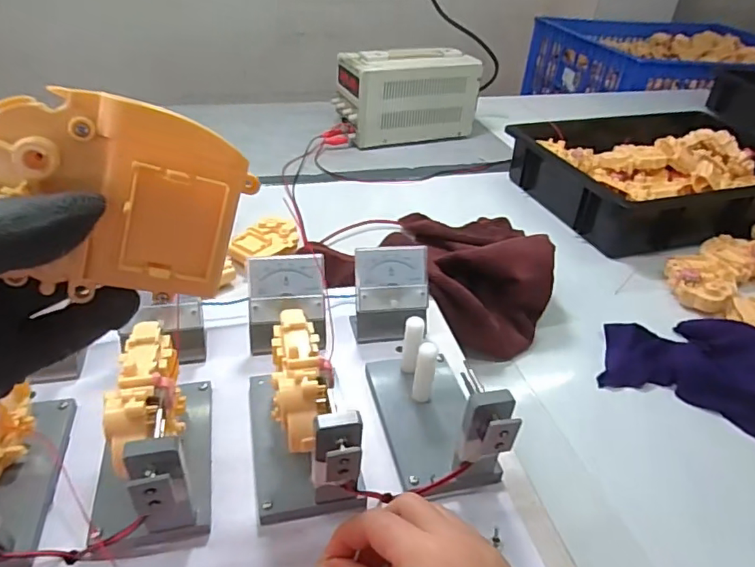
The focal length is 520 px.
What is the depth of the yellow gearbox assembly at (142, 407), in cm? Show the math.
Endpoints: (129, 337), (128, 477)
Physical span ≈ 8.7 cm
Span in pixels = √((129 − 128)² + (477 − 337)²) = 140 px
Distance from the camera = focal length × physical span ÷ span in pixels = 520 × 8.7 ÷ 140 = 32.3 cm
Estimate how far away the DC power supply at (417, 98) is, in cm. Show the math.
Endpoints: (334, 100), (480, 91)
Physical span ≈ 28.3 cm
Span in pixels = √((480 − 334)² + (100 − 91)²) = 146 px
Distance from the camera = focal length × physical span ÷ span in pixels = 520 × 28.3 ÷ 146 = 100.8 cm
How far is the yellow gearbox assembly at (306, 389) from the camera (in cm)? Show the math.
Endpoints: (299, 309), (305, 453)
Physical span ≈ 9.5 cm
Span in pixels = √((305 − 299)² + (453 − 309)²) = 144 px
Distance from the camera = focal length × physical span ÷ span in pixels = 520 × 9.5 ÷ 144 = 34.3 cm
